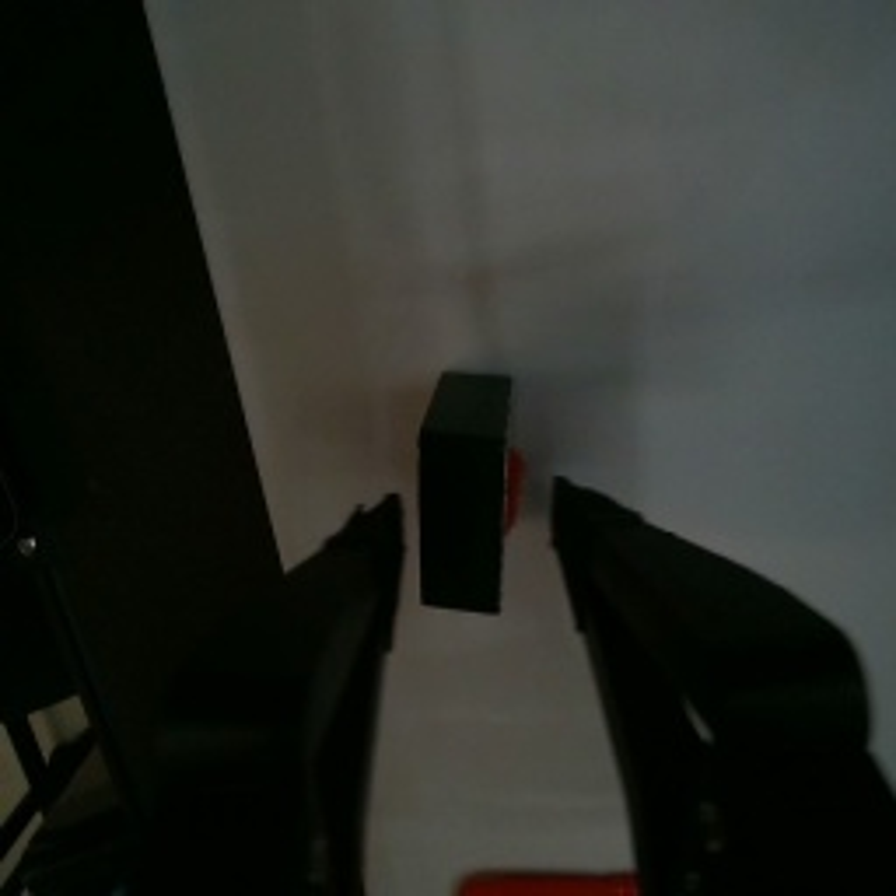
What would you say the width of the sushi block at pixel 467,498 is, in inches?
About 0.8 inches, judging by the image.

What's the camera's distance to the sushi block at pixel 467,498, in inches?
5.6 inches or so.

